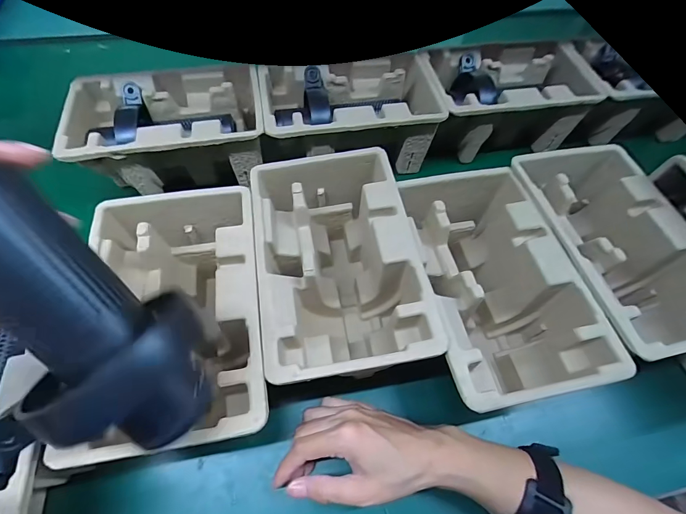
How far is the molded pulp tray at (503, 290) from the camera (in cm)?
36.3
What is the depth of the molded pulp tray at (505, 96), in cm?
51.9
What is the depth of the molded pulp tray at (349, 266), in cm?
37.0
